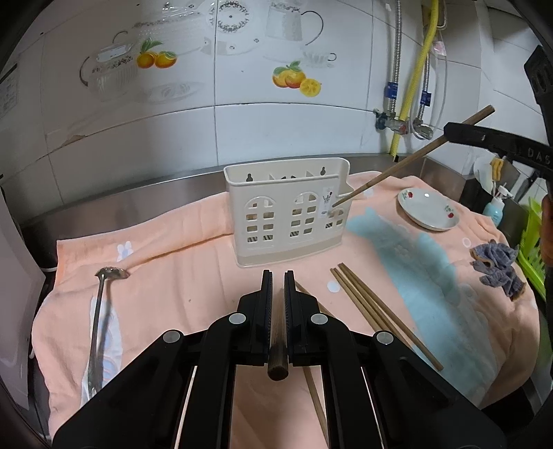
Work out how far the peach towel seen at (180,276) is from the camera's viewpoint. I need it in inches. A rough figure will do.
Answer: Roughly 11 inches.
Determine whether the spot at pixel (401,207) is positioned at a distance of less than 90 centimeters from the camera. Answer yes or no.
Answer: Yes.
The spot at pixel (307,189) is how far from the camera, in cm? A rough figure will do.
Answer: Roughly 27 centimeters.
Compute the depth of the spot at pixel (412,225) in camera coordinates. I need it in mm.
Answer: Roughly 430 millimeters.
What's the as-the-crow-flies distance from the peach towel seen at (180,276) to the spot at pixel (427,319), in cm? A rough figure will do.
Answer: Roughly 38 centimeters.
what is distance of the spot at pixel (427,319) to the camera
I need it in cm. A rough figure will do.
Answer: Roughly 23 centimeters.
